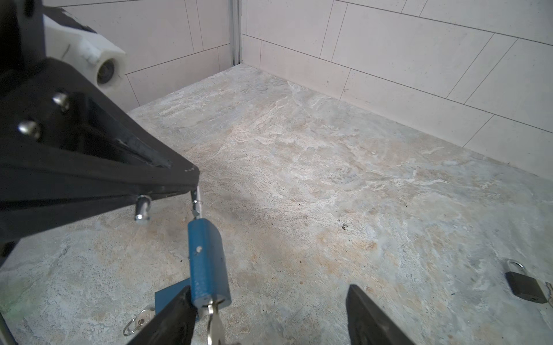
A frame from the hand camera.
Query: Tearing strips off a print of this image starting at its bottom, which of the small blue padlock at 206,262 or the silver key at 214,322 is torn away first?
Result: the silver key
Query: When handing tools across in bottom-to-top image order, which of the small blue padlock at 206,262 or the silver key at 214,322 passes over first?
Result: the silver key
